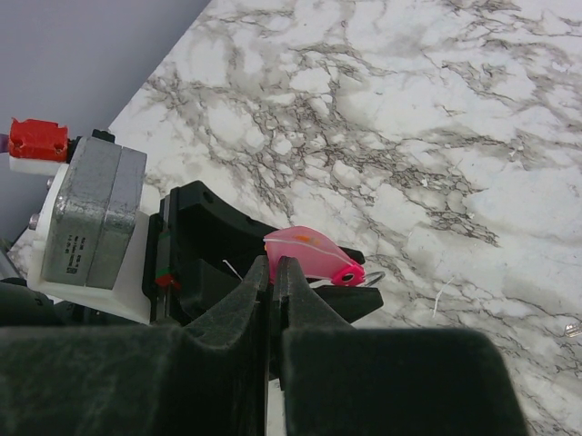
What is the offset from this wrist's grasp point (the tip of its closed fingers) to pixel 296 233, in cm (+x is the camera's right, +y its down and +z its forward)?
(0.8, -1.1, 3.0)

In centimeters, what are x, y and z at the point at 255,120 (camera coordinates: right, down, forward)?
(-4.9, -13.0, 46.7)

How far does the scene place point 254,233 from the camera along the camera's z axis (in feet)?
0.66

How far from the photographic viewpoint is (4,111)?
0.49 metres

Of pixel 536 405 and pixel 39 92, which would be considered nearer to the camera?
pixel 536 405

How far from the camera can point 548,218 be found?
12.52 inches

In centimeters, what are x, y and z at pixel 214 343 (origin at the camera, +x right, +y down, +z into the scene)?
(-1.5, 2.3, 6.7)

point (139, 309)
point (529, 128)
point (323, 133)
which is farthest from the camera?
point (323, 133)

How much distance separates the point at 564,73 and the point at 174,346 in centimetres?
45.9

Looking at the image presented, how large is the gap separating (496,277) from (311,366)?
33.8 cm

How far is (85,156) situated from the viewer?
129 mm

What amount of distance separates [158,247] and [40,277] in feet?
0.17

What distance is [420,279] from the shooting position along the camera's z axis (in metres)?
0.34

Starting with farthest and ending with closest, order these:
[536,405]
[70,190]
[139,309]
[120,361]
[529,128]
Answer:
[529,128] > [536,405] > [139,309] > [70,190] > [120,361]

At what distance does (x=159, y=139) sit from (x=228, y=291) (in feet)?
1.35

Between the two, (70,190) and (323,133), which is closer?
(70,190)

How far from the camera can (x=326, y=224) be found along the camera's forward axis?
0.39 meters

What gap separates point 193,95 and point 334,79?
0.21m

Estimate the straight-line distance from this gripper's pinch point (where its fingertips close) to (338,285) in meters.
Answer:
0.07

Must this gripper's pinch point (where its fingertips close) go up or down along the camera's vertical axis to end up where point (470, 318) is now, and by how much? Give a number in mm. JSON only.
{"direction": "down", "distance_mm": 69}

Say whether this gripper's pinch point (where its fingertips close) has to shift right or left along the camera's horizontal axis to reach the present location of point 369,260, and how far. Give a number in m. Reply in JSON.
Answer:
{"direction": "right", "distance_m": 0.084}

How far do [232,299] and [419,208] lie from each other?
0.985 ft

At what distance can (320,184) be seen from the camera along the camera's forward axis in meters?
0.40

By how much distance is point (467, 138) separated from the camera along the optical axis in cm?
36.7

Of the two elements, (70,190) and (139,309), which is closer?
(70,190)

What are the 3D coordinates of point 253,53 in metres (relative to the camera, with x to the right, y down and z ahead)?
(-0.057, -0.239, 0.510)

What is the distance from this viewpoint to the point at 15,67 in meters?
0.47
